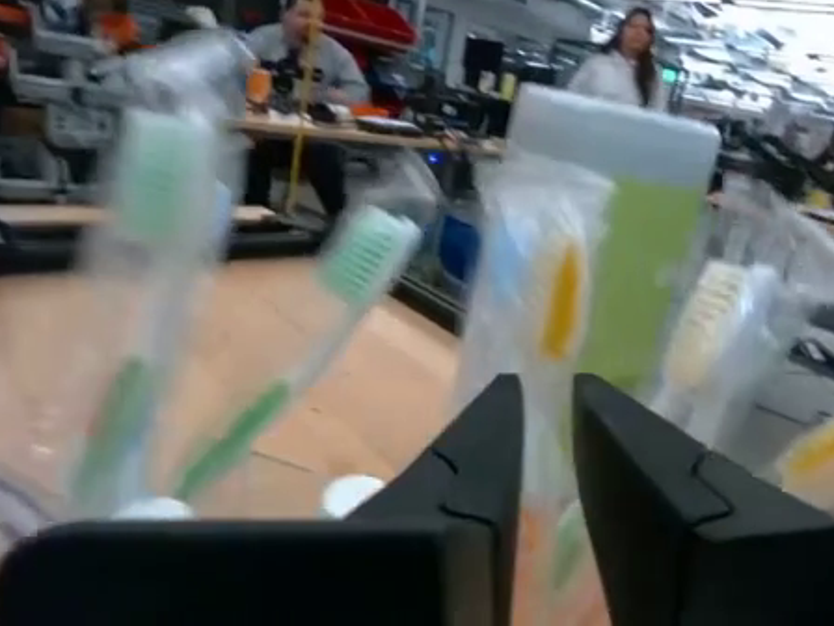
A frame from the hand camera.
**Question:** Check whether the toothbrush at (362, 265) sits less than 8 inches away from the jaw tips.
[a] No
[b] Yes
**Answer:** b

